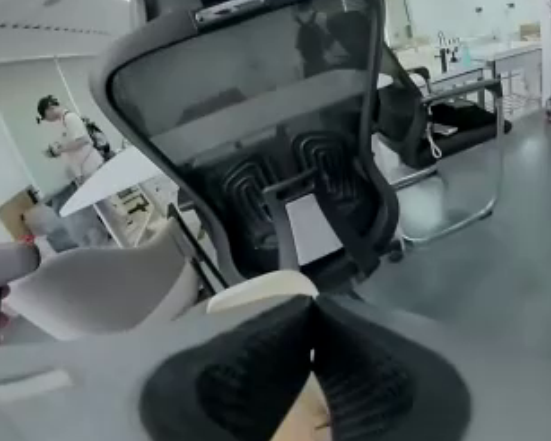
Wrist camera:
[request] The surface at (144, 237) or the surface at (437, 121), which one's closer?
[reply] The surface at (437, 121).
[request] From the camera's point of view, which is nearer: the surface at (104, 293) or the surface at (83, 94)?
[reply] The surface at (104, 293).
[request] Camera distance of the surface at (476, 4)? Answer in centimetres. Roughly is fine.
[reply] Approximately 360 cm.
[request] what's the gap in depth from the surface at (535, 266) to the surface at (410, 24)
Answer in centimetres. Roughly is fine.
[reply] Approximately 356 cm.
